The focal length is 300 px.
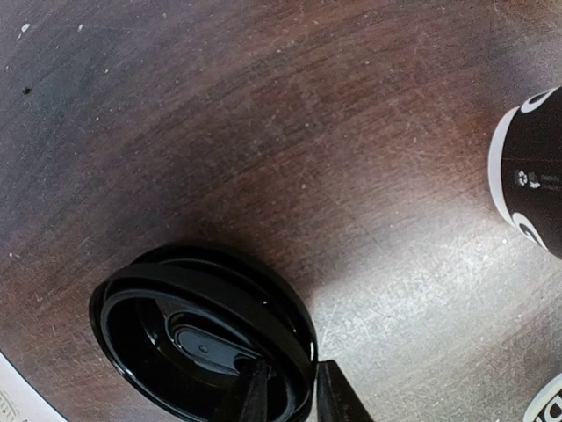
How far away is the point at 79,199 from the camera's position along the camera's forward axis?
0.121m

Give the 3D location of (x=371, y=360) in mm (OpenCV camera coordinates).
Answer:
(40, 68, 129)

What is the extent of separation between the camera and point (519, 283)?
117mm

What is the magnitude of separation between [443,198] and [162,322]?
0.129m

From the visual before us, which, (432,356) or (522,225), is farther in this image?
(432,356)

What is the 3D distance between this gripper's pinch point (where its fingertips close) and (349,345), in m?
0.045

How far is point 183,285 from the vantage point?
79 millimetres

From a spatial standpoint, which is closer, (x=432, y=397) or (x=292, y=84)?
(x=292, y=84)

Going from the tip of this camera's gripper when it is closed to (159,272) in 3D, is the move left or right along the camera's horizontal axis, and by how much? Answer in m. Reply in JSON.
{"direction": "left", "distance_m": 0.040}

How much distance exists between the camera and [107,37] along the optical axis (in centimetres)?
10.4

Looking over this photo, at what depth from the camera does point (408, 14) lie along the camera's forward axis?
9.7cm

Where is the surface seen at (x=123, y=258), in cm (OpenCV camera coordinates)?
(-7.9, 1.8, 12.6)

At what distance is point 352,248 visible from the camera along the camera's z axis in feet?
0.388

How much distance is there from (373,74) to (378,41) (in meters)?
0.015

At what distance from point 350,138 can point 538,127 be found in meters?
0.071

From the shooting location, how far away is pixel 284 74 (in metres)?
0.106

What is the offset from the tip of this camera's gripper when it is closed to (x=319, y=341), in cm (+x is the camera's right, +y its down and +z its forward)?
(1.3, 0.3, 3.5)

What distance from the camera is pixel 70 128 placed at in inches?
4.50

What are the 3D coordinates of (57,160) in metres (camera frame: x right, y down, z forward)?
(-0.119, -0.031, 0.118)

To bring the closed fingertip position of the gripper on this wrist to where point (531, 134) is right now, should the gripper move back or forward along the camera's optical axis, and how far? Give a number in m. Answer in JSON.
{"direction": "back", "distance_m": 0.018}

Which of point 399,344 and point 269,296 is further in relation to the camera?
point 399,344

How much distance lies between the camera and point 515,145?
3.36 inches

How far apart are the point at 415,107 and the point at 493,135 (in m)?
0.039

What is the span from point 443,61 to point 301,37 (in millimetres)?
60

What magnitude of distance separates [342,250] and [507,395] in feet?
0.517
